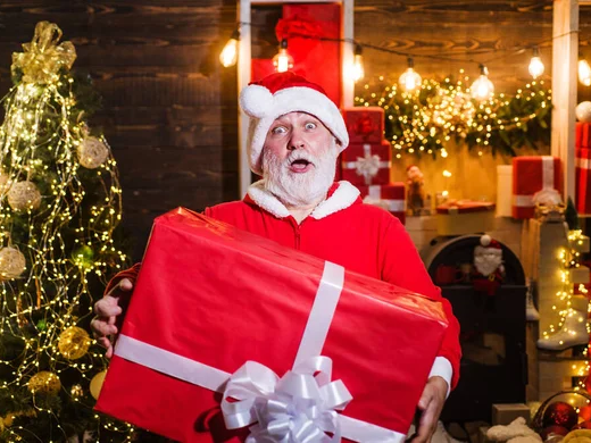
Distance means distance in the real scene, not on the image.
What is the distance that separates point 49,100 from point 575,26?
2.55 meters

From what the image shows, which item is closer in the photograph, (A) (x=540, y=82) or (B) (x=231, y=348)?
(B) (x=231, y=348)

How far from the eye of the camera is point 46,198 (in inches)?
138

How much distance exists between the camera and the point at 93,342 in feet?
11.4

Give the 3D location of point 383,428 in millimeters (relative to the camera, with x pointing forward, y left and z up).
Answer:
(1670, -169, -398)

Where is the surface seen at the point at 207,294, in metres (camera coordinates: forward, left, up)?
(1.71, 0.17, -0.14)

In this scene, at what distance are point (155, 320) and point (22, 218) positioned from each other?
77.0 inches

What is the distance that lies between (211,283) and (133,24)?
10.3ft

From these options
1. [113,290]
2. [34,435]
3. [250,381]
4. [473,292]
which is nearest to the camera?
[250,381]

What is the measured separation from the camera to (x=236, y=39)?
4.20 m

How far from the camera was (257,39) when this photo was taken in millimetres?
4478

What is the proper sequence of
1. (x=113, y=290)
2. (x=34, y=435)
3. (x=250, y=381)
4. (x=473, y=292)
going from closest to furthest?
(x=250, y=381) → (x=113, y=290) → (x=34, y=435) → (x=473, y=292)

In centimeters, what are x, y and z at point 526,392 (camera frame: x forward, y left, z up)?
(442, -118, -87)

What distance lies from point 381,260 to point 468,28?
2.69 meters

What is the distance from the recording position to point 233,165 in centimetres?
467

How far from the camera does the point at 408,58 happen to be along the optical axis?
14.0 feet

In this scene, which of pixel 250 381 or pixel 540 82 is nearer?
pixel 250 381

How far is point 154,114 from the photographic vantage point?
15.1ft

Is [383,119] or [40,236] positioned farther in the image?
[383,119]

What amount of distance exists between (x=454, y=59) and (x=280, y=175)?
8.48ft

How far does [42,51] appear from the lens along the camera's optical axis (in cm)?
346

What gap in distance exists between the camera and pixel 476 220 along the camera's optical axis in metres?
4.37

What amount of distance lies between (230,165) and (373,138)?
870 mm
